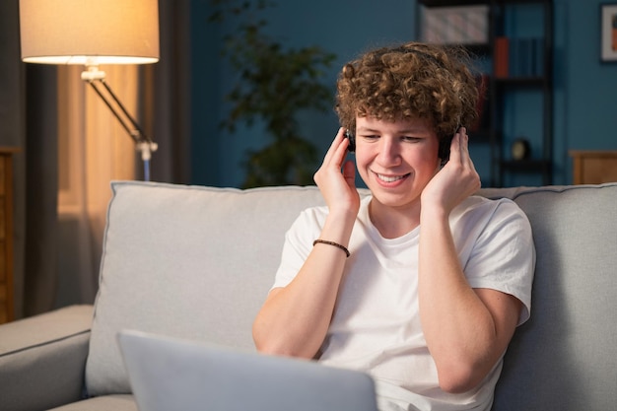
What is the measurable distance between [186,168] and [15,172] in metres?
1.51

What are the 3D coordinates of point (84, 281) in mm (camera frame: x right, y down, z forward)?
(-1055, 357, 3854)

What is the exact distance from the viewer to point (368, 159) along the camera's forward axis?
148cm

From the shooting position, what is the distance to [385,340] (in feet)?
4.65

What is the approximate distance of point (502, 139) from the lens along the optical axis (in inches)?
205

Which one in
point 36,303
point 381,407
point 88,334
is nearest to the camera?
point 381,407

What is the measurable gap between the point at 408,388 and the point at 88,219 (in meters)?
2.81

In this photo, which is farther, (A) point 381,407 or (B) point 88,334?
(B) point 88,334

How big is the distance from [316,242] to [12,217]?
6.53 feet

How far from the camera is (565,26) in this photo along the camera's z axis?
16.6 ft

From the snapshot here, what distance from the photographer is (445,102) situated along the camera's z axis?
144cm

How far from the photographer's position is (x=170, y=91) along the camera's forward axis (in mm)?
4484

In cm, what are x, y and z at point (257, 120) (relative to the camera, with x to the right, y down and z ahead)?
(-34, -57, 552)

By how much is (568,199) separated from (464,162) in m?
0.23

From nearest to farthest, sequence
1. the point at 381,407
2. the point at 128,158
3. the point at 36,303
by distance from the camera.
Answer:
the point at 381,407 < the point at 36,303 < the point at 128,158

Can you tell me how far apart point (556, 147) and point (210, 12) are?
2.39 metres

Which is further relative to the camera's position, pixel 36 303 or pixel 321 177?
pixel 36 303

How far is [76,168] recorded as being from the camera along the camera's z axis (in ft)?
12.7

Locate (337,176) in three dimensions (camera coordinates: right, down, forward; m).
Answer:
(0.06, -0.05, 1.57)

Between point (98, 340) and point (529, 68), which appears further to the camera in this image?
point (529, 68)

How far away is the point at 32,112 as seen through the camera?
11.6 feet

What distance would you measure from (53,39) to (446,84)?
1.16 metres

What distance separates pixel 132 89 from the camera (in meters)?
4.23
